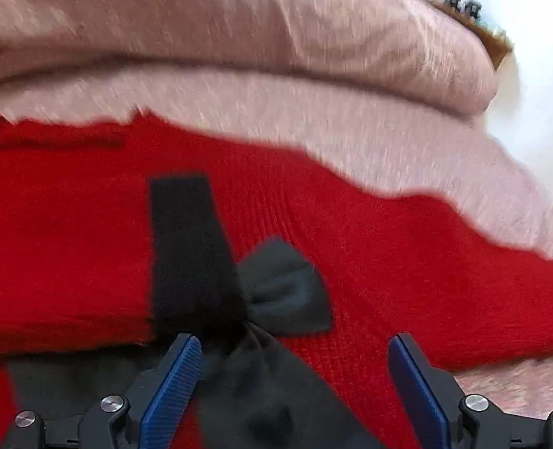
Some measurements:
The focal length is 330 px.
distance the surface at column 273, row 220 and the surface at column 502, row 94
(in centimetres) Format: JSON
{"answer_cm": 184}

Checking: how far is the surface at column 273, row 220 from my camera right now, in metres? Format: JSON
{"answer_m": 0.19}

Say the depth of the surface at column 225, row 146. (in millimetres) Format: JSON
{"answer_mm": 233}

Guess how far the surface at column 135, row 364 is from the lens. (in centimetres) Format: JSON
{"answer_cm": 11}

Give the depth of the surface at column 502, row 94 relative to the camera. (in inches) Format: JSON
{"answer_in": 54}

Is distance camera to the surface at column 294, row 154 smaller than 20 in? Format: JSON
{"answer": true}

